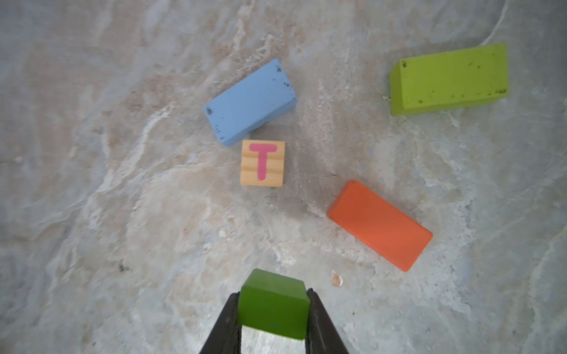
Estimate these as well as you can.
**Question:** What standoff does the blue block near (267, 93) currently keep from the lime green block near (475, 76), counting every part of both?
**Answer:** About 65 millimeters.

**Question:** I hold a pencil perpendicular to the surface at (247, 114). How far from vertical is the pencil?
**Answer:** About 1 deg.

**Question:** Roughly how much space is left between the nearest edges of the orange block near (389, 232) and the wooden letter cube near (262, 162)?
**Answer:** About 36 millimeters.

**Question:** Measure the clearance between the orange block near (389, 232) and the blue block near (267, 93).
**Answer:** About 61 millimeters.

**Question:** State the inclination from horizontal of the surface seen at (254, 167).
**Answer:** About 0 deg.

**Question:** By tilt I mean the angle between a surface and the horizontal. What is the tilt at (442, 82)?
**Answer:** About 1 deg.

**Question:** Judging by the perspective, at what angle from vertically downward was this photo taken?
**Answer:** About 4 deg.

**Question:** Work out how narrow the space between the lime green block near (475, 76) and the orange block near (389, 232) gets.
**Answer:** About 50 millimeters.

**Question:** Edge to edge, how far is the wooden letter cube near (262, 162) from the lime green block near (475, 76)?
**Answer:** About 76 millimeters.

